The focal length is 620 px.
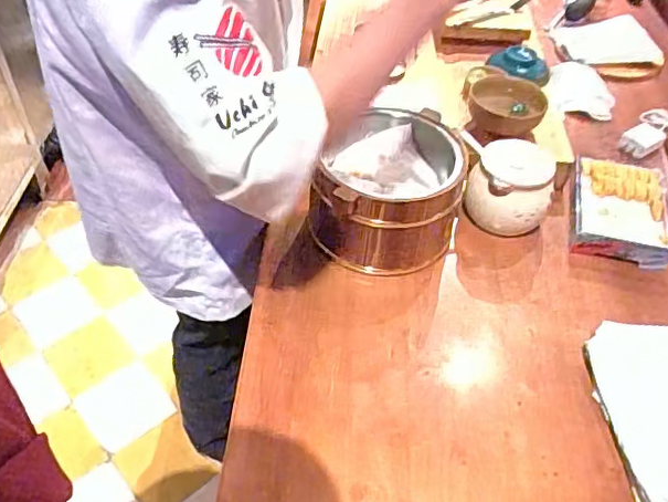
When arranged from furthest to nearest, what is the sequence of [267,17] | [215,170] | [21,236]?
[21,236] > [267,17] > [215,170]

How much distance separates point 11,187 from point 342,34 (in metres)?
1.364

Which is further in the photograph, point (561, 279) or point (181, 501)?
point (181, 501)

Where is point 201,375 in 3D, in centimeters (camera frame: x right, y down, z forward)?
(-25.1, 23.5, 116.5)

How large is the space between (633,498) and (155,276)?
624 mm

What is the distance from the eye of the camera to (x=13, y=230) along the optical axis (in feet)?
6.376

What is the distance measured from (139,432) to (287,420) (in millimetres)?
1011

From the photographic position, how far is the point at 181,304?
0.898 metres

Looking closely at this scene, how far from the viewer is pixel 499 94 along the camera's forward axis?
0.968 meters

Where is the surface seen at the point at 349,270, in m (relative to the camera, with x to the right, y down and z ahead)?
(0.019, 0.025, 0.797)

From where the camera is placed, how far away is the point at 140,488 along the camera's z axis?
146.3cm

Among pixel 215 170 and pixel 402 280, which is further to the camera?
pixel 402 280

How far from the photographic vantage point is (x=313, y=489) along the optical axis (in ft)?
1.976

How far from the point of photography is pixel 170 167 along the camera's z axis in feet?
2.357

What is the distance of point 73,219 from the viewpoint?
2.062 m

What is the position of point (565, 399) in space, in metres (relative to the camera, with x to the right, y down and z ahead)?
(0.252, 0.162, 0.690)

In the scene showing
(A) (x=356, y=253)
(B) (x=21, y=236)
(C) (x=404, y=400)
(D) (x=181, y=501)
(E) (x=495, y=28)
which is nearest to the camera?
(C) (x=404, y=400)

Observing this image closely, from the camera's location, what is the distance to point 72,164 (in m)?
0.743

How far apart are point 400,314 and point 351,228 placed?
0.121 metres

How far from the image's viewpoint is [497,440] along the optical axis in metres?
0.649

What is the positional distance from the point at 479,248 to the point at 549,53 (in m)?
0.643

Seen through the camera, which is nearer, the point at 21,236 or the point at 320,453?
the point at 320,453

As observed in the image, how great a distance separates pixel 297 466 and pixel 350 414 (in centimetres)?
8.4
